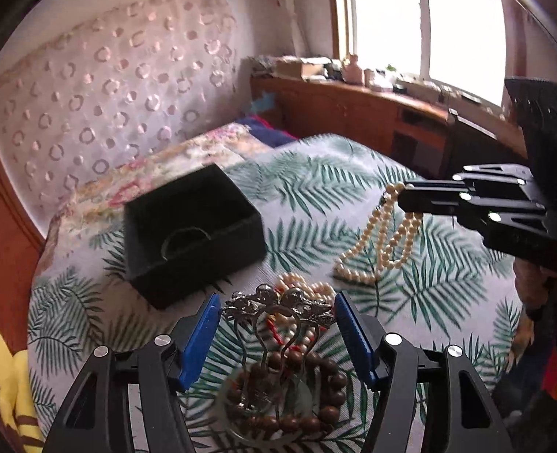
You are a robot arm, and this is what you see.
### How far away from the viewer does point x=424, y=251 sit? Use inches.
Estimated at 8.6 in.

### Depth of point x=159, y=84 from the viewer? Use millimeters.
Point x=159, y=84 sits about 1427 mm away.

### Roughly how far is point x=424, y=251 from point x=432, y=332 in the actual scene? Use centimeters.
approx 9.8 cm

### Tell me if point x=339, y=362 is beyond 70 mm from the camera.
yes

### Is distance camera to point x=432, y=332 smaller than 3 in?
no

